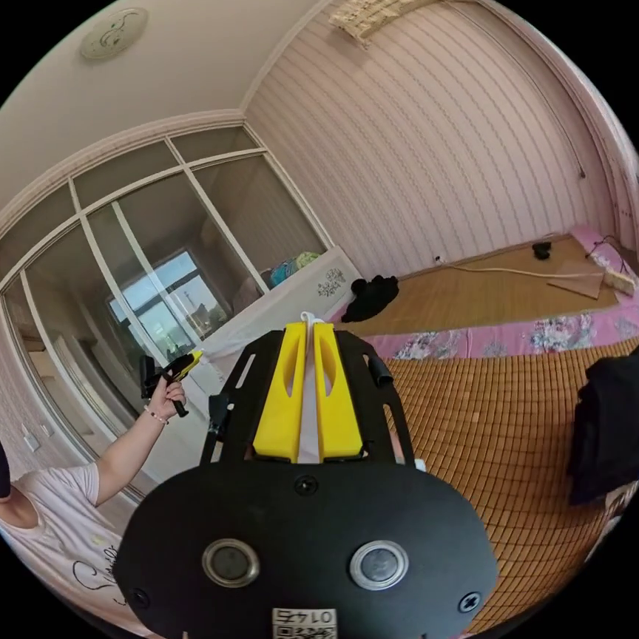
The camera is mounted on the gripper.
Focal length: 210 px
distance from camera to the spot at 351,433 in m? approx. 0.062 metres
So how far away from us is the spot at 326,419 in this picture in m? approx. 0.066 metres
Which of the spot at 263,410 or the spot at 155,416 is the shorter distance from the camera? the spot at 263,410
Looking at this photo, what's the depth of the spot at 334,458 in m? approx. 0.056 metres
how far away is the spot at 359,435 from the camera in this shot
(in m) approx. 0.061 metres
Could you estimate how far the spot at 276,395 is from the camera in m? approx. 0.073 metres
